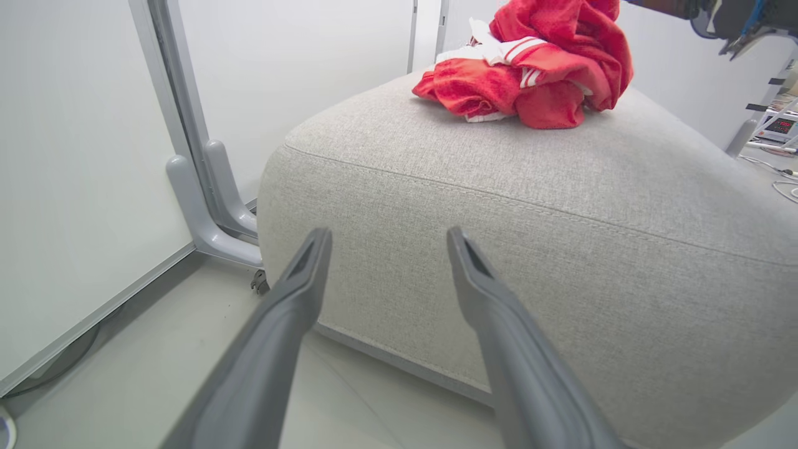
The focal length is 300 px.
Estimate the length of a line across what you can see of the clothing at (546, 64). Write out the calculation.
Actual span ≈ 21.4 cm
Endpoints: (434, 64), (632, 64)
Span in pixels = 632 - 434 = 198 px
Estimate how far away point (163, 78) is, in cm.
44.7
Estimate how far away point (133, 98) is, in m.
0.414
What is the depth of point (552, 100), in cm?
29.9
